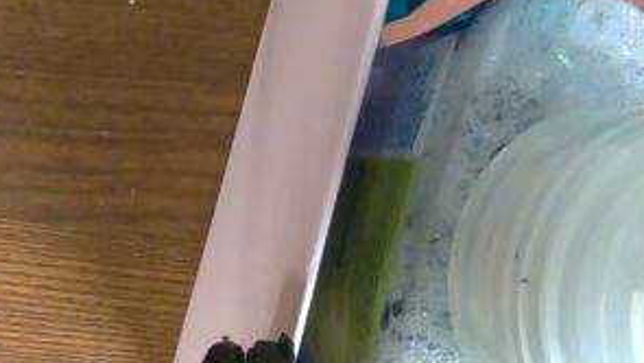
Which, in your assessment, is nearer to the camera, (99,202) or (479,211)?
(479,211)

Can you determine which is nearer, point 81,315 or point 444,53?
point 444,53

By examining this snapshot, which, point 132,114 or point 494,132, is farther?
point 132,114

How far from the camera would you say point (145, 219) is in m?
0.185

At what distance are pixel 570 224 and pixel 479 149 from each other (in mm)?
20

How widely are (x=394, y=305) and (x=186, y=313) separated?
0.342 ft

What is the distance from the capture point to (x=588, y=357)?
75 millimetres

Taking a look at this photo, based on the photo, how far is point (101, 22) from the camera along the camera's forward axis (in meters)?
0.179

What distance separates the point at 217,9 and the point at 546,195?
128 mm

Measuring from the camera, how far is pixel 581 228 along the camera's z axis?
0.257ft

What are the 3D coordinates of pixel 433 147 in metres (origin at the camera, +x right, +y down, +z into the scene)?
(0.015, -0.005, 0.099)

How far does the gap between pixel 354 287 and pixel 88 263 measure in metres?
0.100

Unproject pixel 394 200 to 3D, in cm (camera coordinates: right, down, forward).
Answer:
(1.0, 0.2, 10.2)

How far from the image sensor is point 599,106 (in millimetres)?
100

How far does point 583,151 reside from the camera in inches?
3.26

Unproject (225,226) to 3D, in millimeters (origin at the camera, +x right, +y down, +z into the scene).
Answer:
(-23, 10, 166)

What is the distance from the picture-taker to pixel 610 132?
8.4 centimetres

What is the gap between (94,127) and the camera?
0.180 metres

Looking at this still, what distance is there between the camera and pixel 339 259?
0.113m
